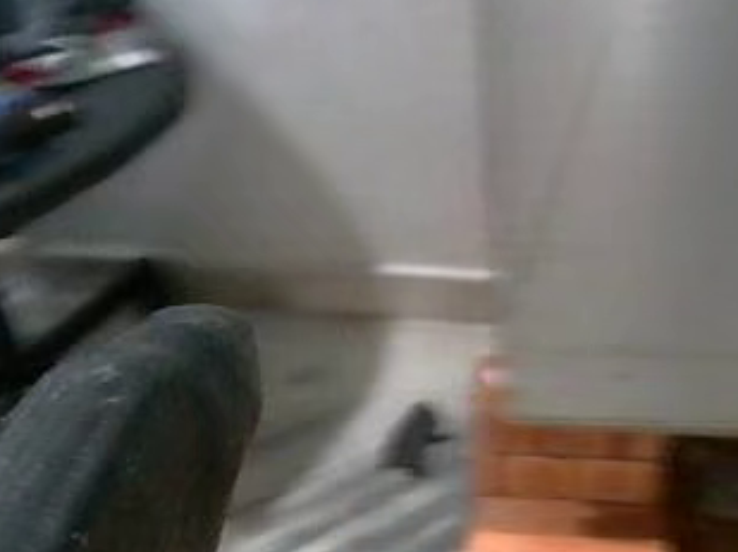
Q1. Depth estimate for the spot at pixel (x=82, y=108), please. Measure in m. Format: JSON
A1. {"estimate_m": 1.059}

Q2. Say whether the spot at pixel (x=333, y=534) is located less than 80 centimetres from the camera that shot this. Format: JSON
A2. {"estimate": false}

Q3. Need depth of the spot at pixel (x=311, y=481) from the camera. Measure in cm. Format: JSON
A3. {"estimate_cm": 118.5}

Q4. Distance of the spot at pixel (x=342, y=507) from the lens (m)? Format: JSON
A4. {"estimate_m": 1.142}

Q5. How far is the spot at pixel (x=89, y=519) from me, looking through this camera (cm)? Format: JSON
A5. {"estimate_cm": 6.6}

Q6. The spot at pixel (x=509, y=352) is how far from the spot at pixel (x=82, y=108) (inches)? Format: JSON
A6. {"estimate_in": 20.2}

